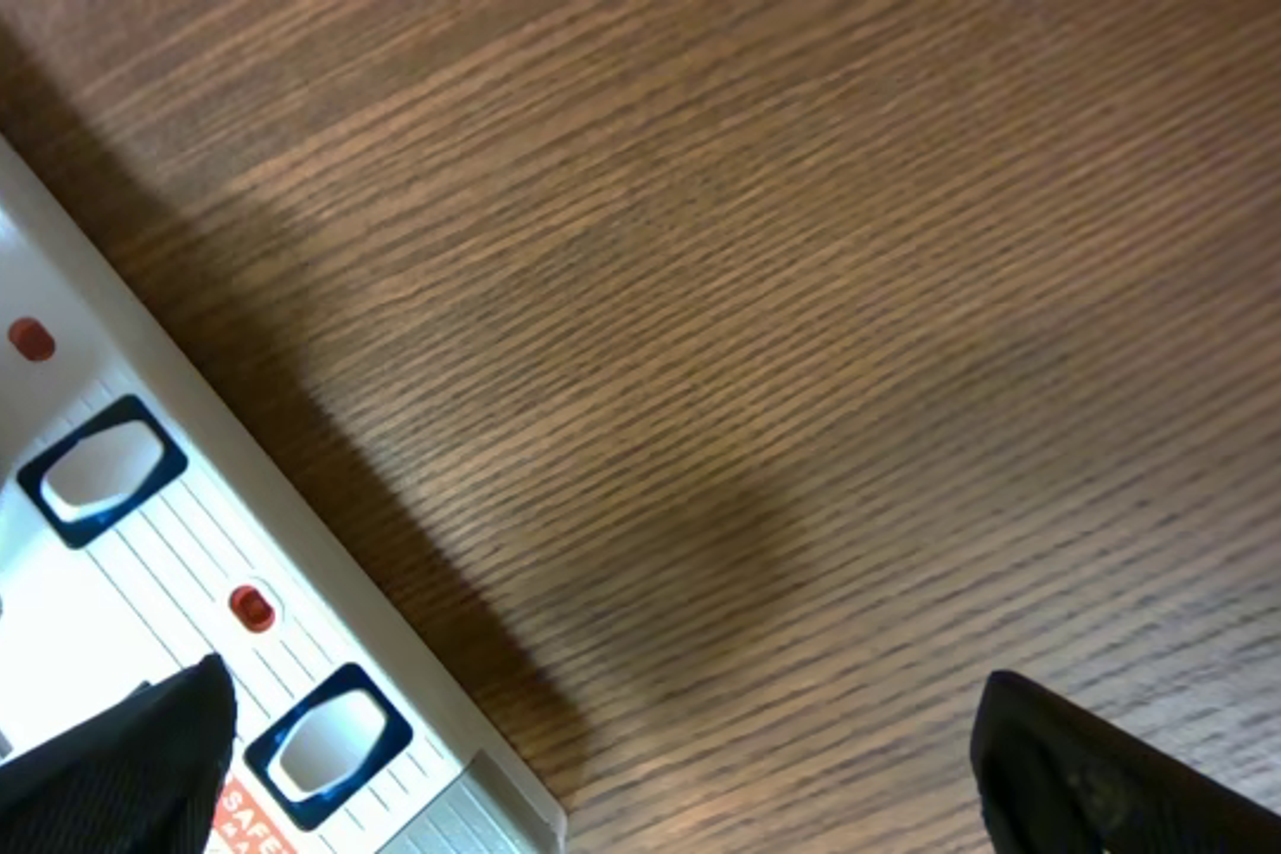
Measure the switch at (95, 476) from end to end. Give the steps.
Physical size ~ 1.8 cm
Opposite edges: (55, 513), (150, 427)
Size in the image = sqrt((150 - 55)**2 + (513 - 427)**2) = 128 px
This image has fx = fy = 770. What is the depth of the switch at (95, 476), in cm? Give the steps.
Depth = focal length * physical size / size in the image = 770 * 1.8 / 128 = 10.8 cm
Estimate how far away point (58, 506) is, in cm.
11.5
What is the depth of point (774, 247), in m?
0.126
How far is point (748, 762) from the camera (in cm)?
13.0
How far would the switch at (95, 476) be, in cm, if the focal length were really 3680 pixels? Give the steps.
Depth = focal length * physical size / size in the image = 3680 * 1.8 / 128 = 51.8 cm
